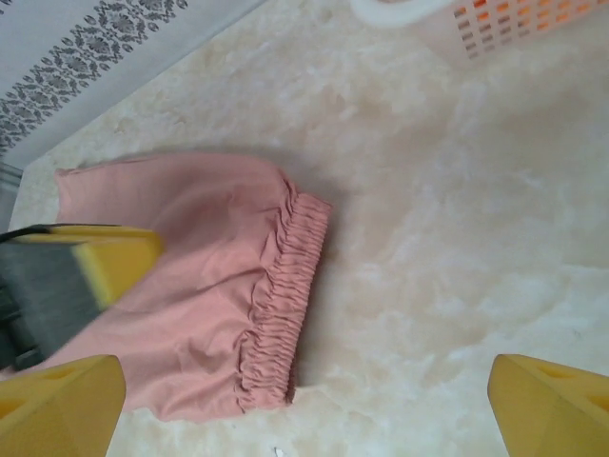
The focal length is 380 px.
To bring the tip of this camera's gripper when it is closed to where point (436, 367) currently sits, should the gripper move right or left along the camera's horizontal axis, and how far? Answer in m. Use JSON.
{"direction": "right", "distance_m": 0.082}

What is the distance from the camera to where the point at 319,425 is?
0.265 m

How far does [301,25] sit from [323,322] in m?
0.319

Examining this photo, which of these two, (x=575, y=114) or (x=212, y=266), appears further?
(x=212, y=266)

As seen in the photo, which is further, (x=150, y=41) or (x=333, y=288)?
(x=150, y=41)

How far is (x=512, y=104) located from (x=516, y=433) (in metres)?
0.237

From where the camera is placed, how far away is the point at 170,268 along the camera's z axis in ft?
1.109

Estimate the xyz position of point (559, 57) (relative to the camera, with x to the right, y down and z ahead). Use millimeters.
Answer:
(169, -116, 246)

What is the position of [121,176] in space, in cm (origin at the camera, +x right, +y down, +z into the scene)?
(-23.1, -7.1, 46.9)

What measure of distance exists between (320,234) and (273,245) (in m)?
0.036

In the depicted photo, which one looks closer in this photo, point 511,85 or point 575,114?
point 575,114

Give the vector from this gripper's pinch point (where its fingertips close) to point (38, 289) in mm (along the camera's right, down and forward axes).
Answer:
(-126, -8, 81)

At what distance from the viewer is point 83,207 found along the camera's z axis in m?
0.522

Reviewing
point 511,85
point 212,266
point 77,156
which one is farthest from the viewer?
point 77,156

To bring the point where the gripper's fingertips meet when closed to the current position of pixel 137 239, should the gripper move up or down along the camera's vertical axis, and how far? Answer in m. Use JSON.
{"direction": "up", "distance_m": 0.032}

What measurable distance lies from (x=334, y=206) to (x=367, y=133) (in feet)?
0.221

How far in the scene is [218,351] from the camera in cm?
28.6

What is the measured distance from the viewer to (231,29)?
1.581ft

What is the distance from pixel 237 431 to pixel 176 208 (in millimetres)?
213

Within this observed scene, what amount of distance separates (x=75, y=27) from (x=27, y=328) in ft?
1.660

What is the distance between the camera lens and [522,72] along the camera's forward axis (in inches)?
10.11

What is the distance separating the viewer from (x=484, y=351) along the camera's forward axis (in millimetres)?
222

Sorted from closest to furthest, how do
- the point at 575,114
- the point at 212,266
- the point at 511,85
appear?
the point at 575,114 < the point at 511,85 < the point at 212,266

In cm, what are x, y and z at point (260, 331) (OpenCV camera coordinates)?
(-3.1, 7.0, 26.5)

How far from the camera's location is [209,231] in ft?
1.081

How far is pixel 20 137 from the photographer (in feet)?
2.355

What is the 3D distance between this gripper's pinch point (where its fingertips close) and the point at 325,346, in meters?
0.194
